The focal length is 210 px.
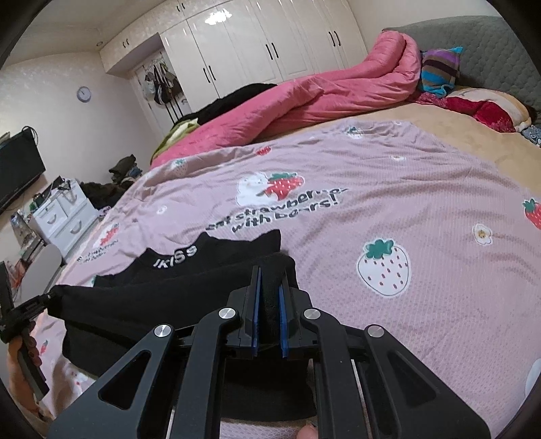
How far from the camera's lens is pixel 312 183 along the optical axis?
0.372 metres

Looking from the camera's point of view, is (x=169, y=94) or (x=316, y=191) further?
(x=169, y=94)

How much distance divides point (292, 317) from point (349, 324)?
118mm

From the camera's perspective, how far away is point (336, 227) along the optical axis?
26.4 cm

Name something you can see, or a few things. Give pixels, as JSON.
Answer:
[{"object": "striped pillow", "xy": [440, 68]}, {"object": "grey headboard", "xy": [490, 51]}]

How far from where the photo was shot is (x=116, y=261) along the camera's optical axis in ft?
1.273

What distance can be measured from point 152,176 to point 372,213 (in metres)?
0.690

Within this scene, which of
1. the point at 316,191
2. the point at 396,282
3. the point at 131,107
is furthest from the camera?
the point at 131,107

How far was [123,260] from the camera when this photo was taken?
0.381 metres

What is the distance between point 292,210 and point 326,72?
98.7 centimetres

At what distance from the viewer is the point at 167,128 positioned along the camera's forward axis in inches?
112.77

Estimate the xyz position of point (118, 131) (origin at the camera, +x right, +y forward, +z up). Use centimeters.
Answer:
(-205.1, 207.5, 122.4)

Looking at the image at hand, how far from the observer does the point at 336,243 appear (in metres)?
0.244

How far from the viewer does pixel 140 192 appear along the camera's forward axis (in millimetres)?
641

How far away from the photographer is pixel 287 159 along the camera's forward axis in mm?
514

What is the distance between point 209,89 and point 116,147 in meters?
1.412

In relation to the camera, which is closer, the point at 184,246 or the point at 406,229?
the point at 406,229

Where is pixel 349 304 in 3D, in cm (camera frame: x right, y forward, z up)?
(7.7, 17.8, -8.0)
